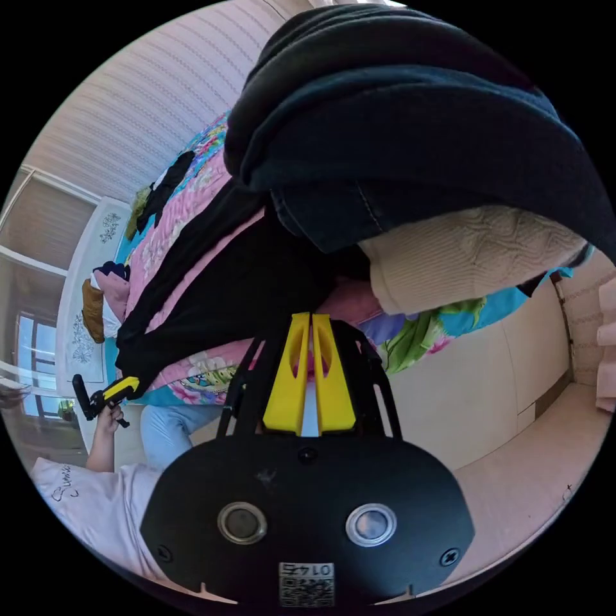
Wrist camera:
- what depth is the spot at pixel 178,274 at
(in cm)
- Its depth is about 39.8 centimetres.
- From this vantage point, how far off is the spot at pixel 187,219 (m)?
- I'd estimate 0.476 metres.
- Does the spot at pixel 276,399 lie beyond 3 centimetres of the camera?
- yes
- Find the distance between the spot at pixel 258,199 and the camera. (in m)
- The camera is 0.312 metres from the spot at pixel 258,199.
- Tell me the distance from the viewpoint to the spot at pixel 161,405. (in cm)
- Estimated at 49.6 centimetres.
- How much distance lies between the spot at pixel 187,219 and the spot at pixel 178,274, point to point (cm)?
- Straight line: 23.7 centimetres.
